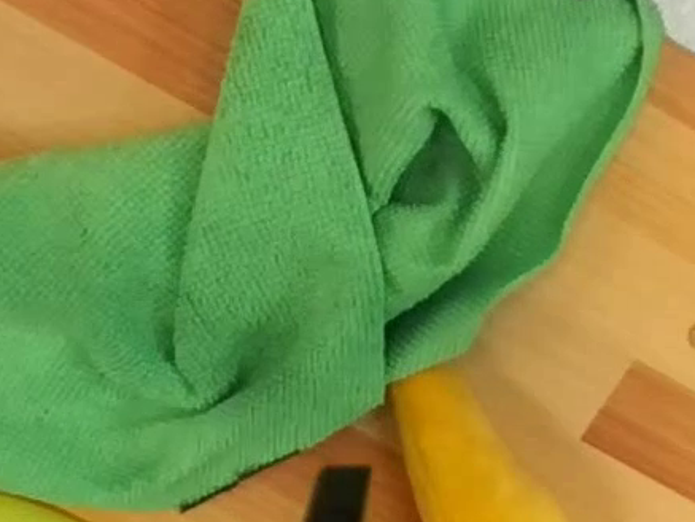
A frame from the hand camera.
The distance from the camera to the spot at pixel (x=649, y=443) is 0.331 meters.
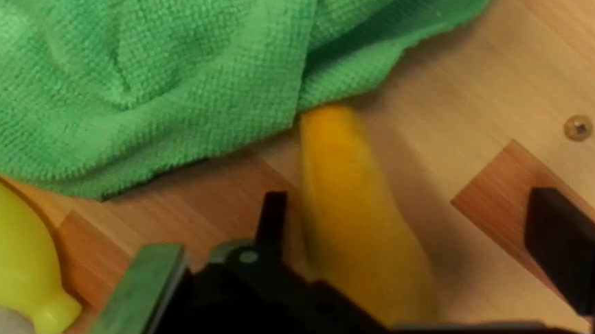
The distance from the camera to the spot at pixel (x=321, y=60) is 0.154 meters.
